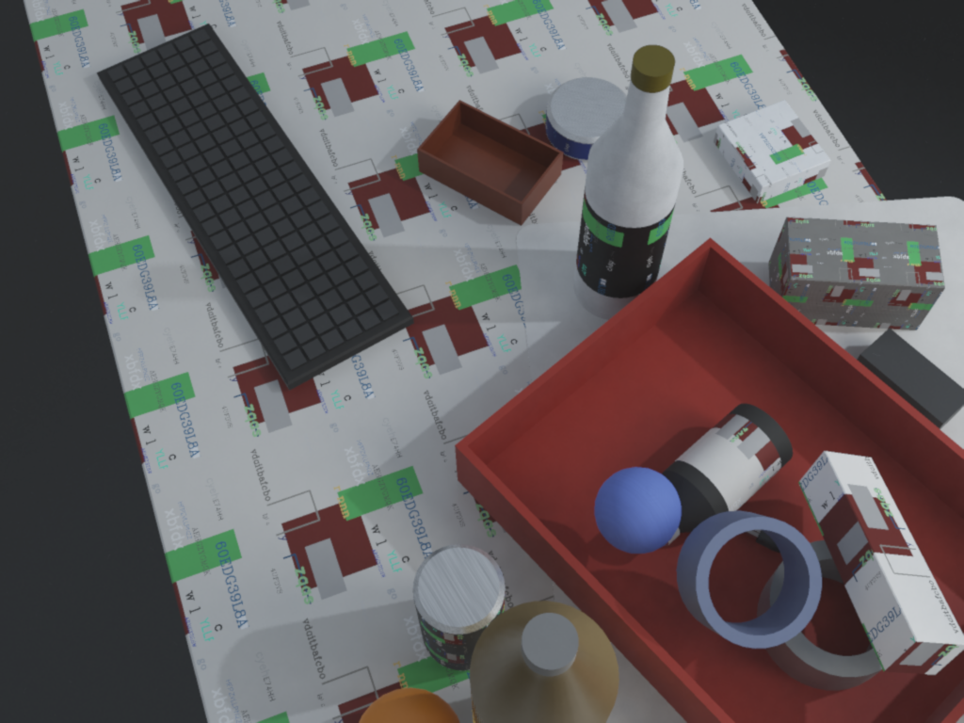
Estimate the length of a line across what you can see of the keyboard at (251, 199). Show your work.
Real size ≈ 12.9 cm
Endpoints: (195, 234), (307, 166)
Size in the image = √((307 - 195)² + (234 - 166)²) = 131 px
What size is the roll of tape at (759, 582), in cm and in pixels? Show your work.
Real size ≈ 10.4 cm
Endpoints: (679, 556), (818, 602)
Size in the image = √((818 - 679)² + (602 - 556)²) = 146 px
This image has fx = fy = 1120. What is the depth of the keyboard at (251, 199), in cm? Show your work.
Depth = focal length × real size / size in the image = 1120 × 12.9 / 131 = 110.3 cm
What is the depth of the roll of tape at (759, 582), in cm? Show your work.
Depth = focal length × real size / size in the image = 1120 × 10.4 / 146 = 79.8 cm
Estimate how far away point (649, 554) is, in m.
0.93
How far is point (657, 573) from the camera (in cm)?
92.3
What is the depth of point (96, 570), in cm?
182.3
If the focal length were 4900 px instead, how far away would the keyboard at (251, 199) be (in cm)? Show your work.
Depth = focal length × real size / size in the image = 4900 × 12.9 / 131 = 482.5 cm
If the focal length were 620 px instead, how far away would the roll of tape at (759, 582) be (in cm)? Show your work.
Depth = focal length × real size / size in the image = 620 × 10.4 / 146 = 44.2 cm
